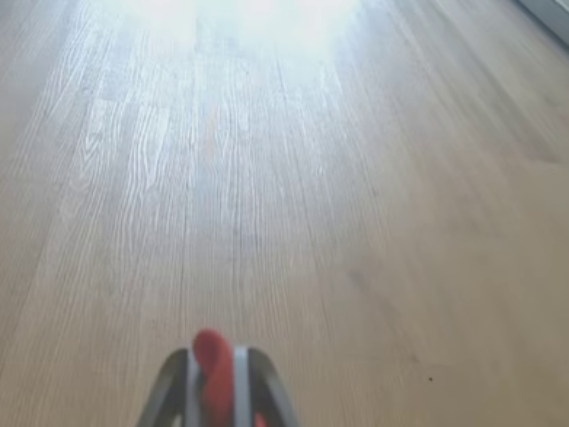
What depth would a depth sensor at the camera report for the spot at pixel (256,105)?
Approx. 1.38 m
closer one? the spot at pixel (408,299) / the spot at pixel (63,147)
The spot at pixel (408,299)
Does the spot at pixel (371,79) or the spot at pixel (342,124) sit farther from the camera?
The spot at pixel (371,79)
Please determine how far apart the spot at pixel (256,105) and the spot at pixel (83,16) are.
Approx. 0.52 m
So which is further, the spot at pixel (83,16) or the spot at pixel (382,136)?
The spot at pixel (83,16)
dist the spot at pixel (342,124) to the spot at pixel (371,79)?
Approx. 0.27 m
The spot at pixel (63,147) to the spot at pixel (408,299), how far?
Approx. 0.58 m
